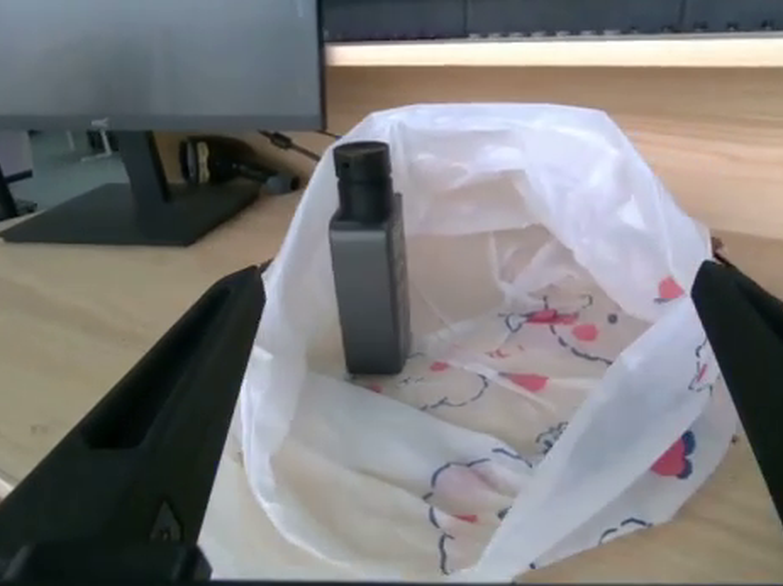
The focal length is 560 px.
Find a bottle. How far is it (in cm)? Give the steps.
Pixel: (366, 263)
Endpoints: (358, 142), (378, 375)
Span in pixels = √((378 - 358)² + (375 - 142)²) = 234 px
Physical span ≈ 14.0 cm
Distance = focal length × physical span / span in pixels = 560 × 14.0 / 234 = 33.5 cm
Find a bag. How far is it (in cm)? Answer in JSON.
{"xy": [631, 221], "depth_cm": 36.7}
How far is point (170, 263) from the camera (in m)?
0.537
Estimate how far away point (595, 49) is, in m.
0.429
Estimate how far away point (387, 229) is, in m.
0.308
